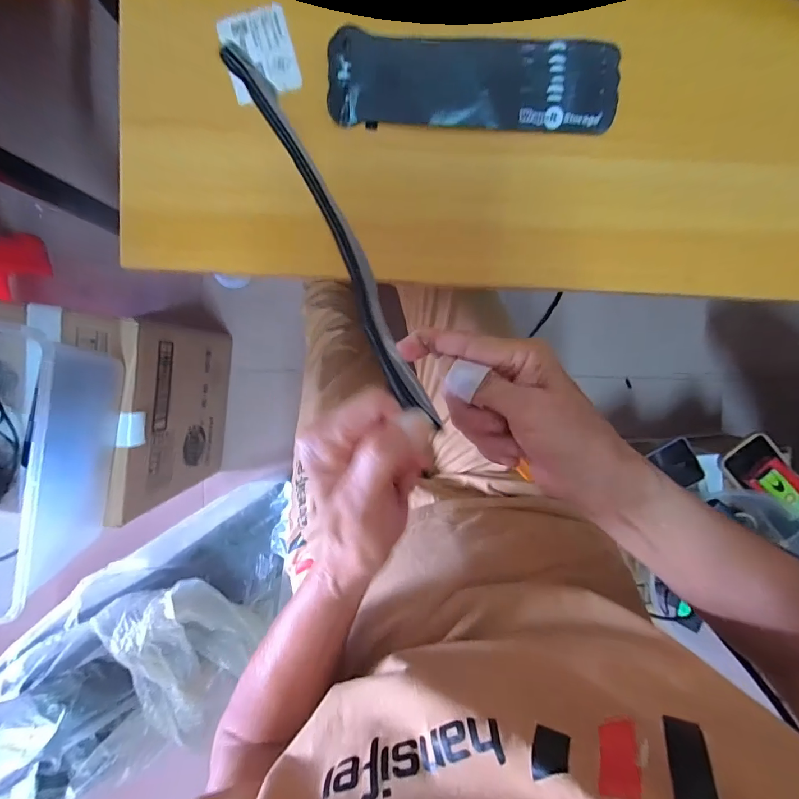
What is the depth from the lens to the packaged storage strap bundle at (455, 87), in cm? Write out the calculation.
Opposite edges: (328, 74), (618, 92)
Actual size across the view ≈ 20.6 cm
Apparent size = √((618 − 328)² + (92 − 74)²) = 291 px
Focal length ≈ 410 px
Distance = focal length × actual size / apparent size = 410 × 20.6 / 291 = 29.0 cm
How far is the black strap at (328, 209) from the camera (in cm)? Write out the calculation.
Opposite edges: (238, 47), (435, 427)
Actual size across the view ≈ 19.4 cm
Apparent size = √((435 − 238)² + (427 − 47)²) = 428 px
Distance = focal length × actual size / apparent size = 410 × 19.4 / 428 = 18.6 cm
